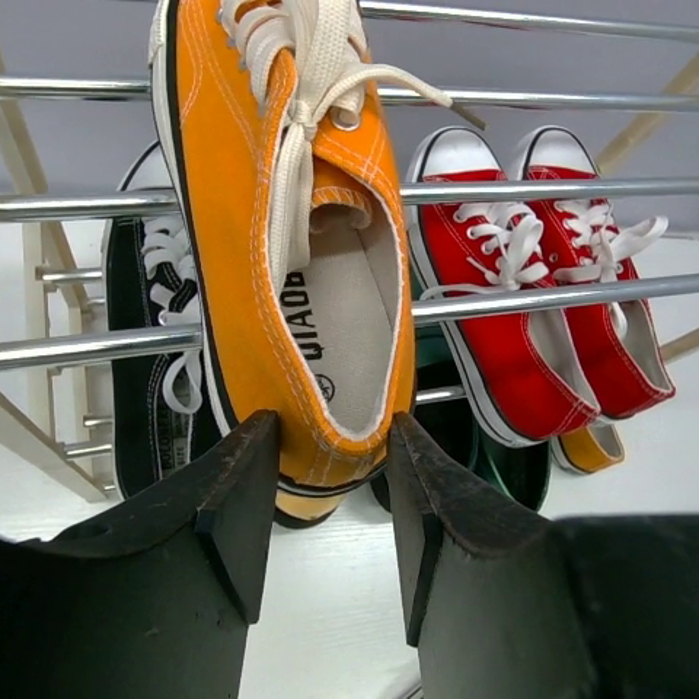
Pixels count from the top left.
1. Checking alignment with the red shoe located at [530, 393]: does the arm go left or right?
right
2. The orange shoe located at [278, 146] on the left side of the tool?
yes
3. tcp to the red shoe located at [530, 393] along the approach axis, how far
13.3 cm
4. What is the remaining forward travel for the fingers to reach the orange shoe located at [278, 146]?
5.4 cm
